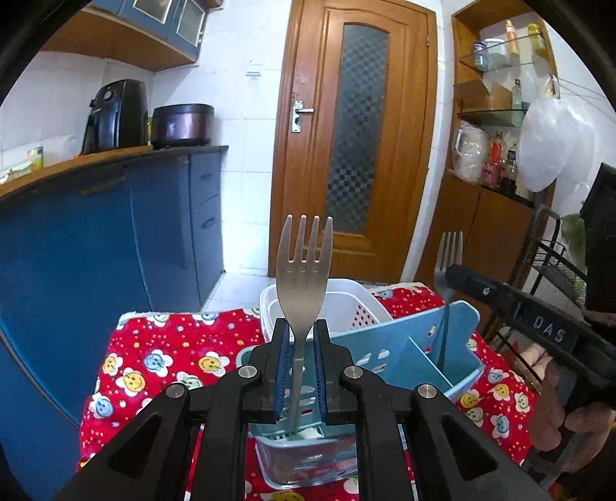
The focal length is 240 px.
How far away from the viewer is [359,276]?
58.86 inches

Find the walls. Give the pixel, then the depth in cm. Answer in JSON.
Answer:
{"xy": [250, 127], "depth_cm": 109.0}

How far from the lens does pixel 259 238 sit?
4.569 feet

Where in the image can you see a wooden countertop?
(77, 164)

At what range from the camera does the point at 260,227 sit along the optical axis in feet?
4.45

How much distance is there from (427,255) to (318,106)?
1.00 metres

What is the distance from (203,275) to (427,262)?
1.20 meters

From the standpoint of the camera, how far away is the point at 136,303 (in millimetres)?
564

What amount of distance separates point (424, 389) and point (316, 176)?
1.26 metres

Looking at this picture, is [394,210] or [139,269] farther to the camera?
[394,210]

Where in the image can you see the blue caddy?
(420, 347)

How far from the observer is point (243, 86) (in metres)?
0.97

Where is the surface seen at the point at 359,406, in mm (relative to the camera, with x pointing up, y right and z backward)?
(-43, 17, -61)

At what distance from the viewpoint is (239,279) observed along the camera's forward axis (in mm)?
1443

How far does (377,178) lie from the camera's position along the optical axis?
1.21 m

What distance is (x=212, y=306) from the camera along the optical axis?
1194mm

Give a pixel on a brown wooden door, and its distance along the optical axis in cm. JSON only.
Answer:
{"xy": [356, 139], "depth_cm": 112.1}

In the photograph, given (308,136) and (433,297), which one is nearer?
(433,297)

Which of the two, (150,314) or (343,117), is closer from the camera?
(150,314)

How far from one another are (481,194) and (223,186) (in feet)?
4.25

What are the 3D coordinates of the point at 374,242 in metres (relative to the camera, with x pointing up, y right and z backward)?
(0.130, 0.432, -1.390)
